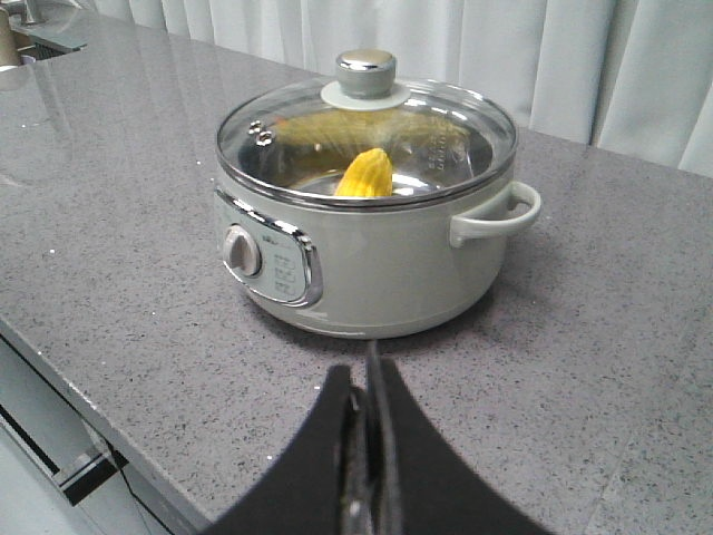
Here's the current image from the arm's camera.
**How far into the scene is the spot at pixel [126, 100], counting from the camera?
(1) 87.6 cm
(2) 40.1 cm**
(1)

**What's the camera depth reading for the spot at pixel [26, 69]?
(1) 176.4 cm
(2) 100.6 cm**
(2)

**Can you tell how far the spot at pixel [276, 362] is from the camera?
(1) 19.6 cm
(2) 9.0 cm
(3) 42.7 cm**
(3)

**Depth reading at the spot at pixel [548, 33]?
(1) 36.7 cm
(2) 67.8 cm
(3) 125.4 cm
(4) 19.8 cm**
(2)

**The spot at pixel [511, 367] is how far from the camera?
(1) 79.7 cm
(2) 41.9 cm**
(2)

**What's nearer the camera in this picture, the spot at pixel [584, 237] or the spot at pixel [372, 219]?
(1) the spot at pixel [584, 237]
(2) the spot at pixel [372, 219]**
(2)

